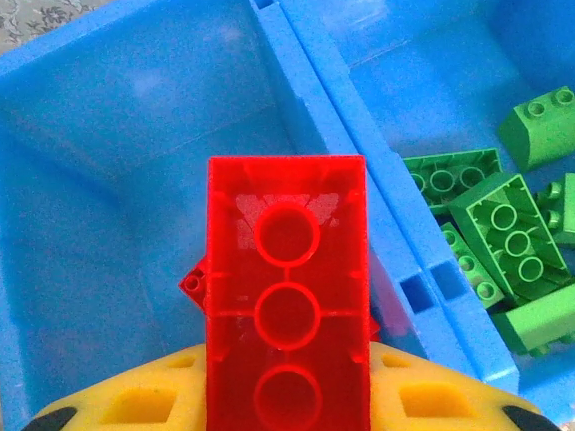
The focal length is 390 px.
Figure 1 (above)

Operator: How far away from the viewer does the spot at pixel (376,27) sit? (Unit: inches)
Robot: 9.6 in
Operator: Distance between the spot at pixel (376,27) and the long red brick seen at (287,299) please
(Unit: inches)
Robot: 8.9 in
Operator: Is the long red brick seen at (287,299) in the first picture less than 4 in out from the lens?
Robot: Yes
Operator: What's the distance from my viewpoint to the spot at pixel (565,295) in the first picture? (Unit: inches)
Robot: 7.3 in
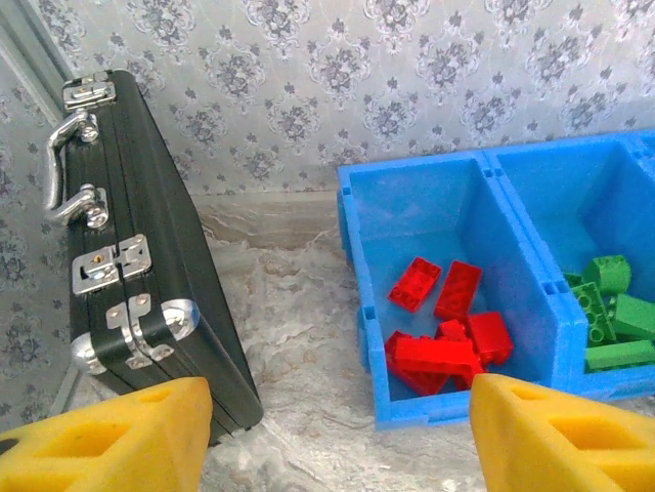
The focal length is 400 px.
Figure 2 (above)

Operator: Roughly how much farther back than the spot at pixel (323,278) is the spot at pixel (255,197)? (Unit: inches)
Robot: 3.6 in
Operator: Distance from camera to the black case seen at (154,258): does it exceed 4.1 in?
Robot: Yes
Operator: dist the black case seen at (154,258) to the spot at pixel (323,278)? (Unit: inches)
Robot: 10.2 in
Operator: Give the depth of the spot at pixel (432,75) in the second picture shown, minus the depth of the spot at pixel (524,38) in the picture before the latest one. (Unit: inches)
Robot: 8.0 in
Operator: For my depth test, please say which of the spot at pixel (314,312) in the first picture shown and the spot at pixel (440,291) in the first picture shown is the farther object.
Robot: The spot at pixel (440,291) in the first picture shown
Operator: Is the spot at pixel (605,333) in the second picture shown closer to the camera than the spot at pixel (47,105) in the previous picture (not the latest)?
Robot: No
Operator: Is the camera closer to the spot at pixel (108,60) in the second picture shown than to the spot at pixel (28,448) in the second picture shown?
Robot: No
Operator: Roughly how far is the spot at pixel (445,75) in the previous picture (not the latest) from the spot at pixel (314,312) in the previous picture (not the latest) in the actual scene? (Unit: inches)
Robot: 9.6 in
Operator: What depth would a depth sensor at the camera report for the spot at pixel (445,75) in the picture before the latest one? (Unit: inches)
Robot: 10.2 in
